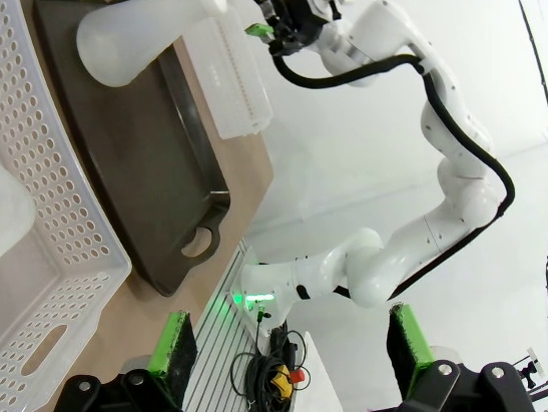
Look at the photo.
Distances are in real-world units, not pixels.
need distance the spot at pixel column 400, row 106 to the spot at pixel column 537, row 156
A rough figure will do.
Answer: About 3 ft
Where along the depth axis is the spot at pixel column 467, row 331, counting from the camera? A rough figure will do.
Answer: About 7 ft
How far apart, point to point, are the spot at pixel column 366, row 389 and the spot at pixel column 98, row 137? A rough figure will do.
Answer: About 8 ft
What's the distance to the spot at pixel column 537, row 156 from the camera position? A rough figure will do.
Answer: About 5 ft
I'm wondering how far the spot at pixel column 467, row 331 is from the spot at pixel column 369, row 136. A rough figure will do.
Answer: About 5 ft
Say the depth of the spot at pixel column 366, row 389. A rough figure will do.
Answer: About 7 ft
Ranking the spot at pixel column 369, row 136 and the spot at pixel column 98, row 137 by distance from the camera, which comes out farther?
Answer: The spot at pixel column 369, row 136
